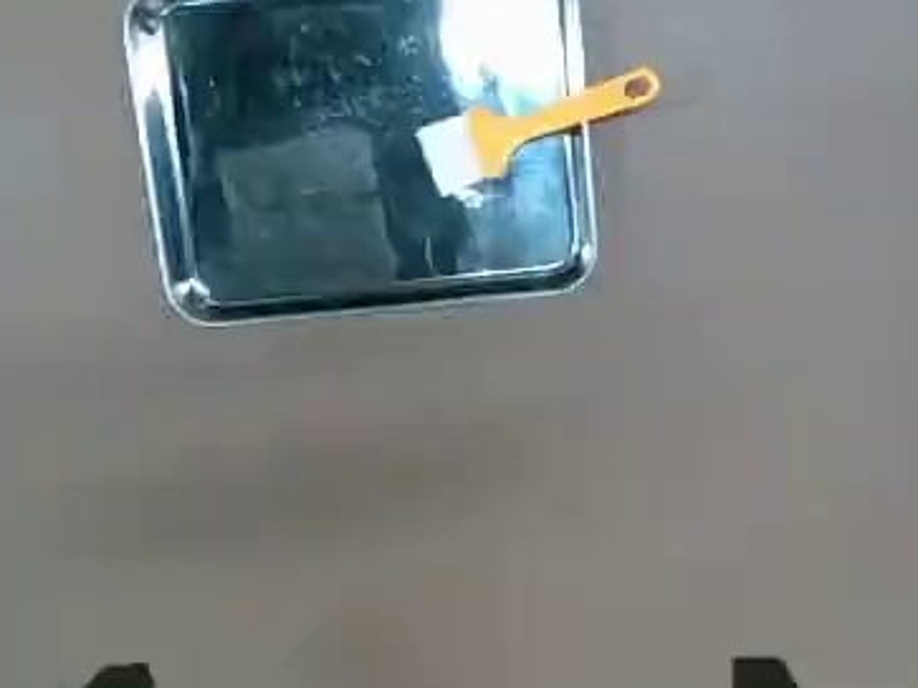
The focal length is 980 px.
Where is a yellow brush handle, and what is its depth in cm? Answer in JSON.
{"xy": [499, 135], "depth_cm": 58.4}
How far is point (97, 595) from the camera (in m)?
0.660
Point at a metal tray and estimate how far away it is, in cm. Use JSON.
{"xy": [287, 84], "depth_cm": 59.3}
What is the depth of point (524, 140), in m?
0.582
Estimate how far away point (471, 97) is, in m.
0.591
